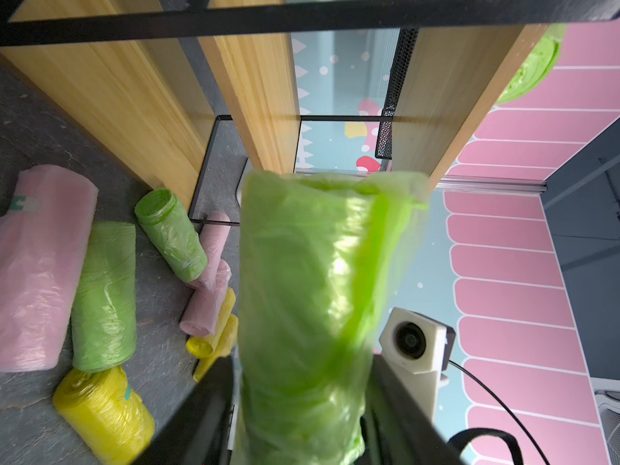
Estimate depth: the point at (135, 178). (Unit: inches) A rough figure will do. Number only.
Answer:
12
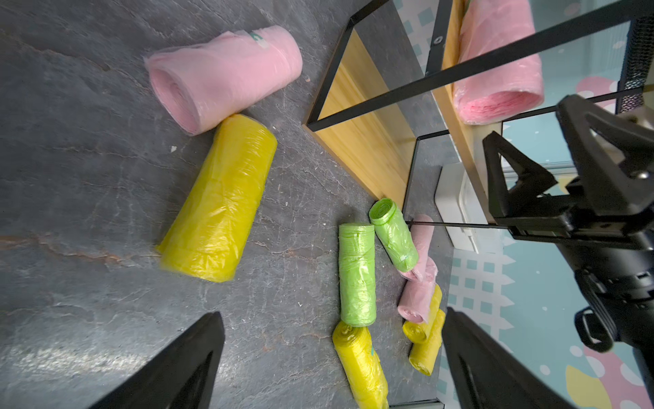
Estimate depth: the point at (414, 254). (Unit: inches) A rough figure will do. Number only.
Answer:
17
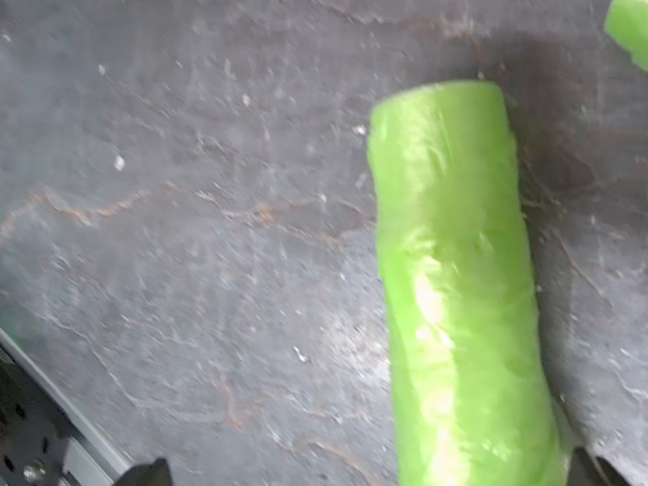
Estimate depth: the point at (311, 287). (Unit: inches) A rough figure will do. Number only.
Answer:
10
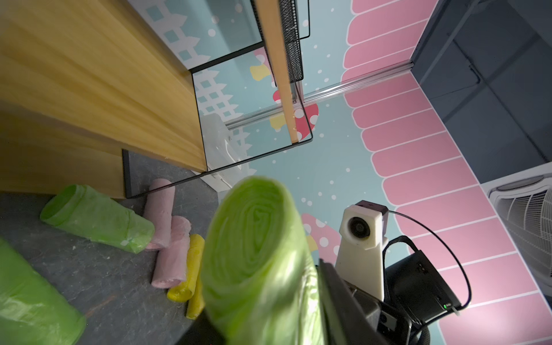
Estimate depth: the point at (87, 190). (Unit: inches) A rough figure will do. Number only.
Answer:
10
